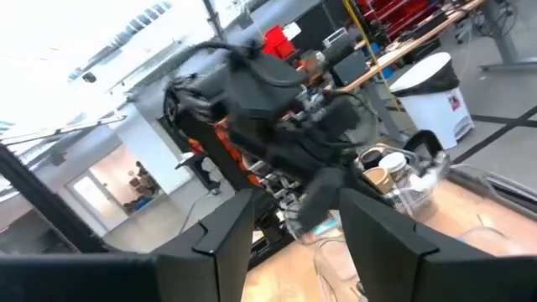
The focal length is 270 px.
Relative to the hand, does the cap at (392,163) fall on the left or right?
Right.

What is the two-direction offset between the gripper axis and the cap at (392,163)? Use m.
Right: 0.204m / down: 0.128m.

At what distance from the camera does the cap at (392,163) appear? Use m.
0.476m.

